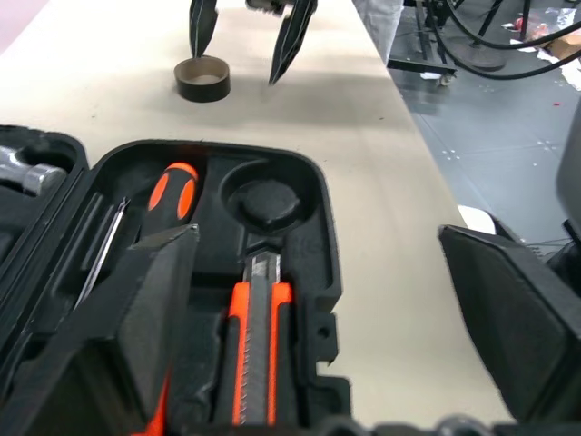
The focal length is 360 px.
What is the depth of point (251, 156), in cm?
23.1
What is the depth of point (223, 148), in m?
0.230
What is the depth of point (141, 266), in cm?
7.2
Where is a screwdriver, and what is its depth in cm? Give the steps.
Pixel: (257, 317)
Edges: (227, 334), (278, 341)
Size in the image = √((278 − 227)² + (341 − 334)²) = 51 px
True size ≈ 2.4 cm
Depth = focal length × true size ÷ size in the image = 360 × 2.4 ÷ 51 = 16.9 cm
